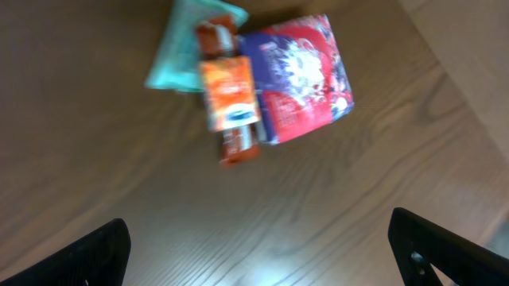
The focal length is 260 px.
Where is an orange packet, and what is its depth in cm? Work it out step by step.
Position in the image: (231, 96)
Edges: (224, 58), (236, 127)
Span in the image = sqrt((236 - 224)**2 + (127 - 58)**2) = 70 px
True span ~ 7.5 cm
Distance = focal length * true span / span in the image = 260 * 7.5 / 70 = 27.9 cm
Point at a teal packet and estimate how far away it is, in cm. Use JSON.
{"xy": [173, 75], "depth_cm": 30.5}
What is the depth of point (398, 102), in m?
0.402
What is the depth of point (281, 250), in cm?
35.3
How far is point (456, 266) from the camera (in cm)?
6.3
